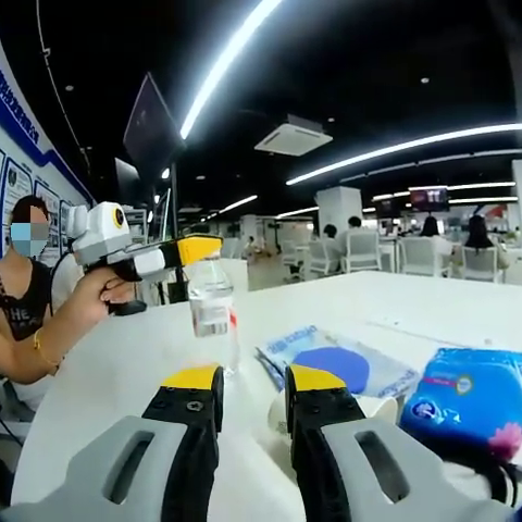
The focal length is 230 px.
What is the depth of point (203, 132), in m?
3.198
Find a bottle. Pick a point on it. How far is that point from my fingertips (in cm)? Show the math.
Where the fingertips would meet: at (268, 358), depth ≈ 12.8 cm
Bottle: at (210, 288), depth ≈ 26.5 cm
Forward = object depth - fingertip depth = 26.5 - 12.8 = 13.7 cm
Right of the fingertips ≈ -5.6 cm
Down from the fingertips ≈ -2.7 cm
Straight-line distance = sqrt(forward^2 + right^2 + down^2) = sqrt(13.7^2 + (-5.6)^2 + (-2.7)^2) = 15.0 cm
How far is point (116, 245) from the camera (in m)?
0.249
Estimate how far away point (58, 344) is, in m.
0.203
